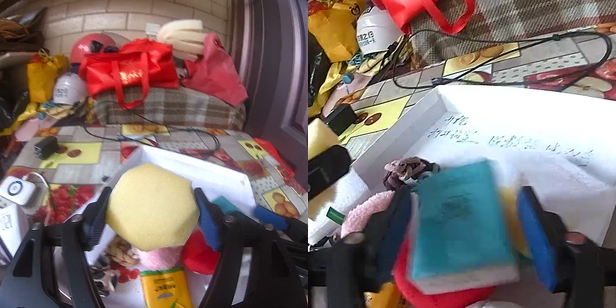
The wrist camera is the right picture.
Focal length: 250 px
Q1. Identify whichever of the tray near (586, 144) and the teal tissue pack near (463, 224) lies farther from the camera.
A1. tray

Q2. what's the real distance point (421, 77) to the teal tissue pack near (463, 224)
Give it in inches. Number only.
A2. 16.6

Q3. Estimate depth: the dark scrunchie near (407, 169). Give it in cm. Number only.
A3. 23.3

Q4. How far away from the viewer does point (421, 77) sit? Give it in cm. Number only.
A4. 48.4

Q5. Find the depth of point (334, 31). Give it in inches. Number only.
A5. 26.2

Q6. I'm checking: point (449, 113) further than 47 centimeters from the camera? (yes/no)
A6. no

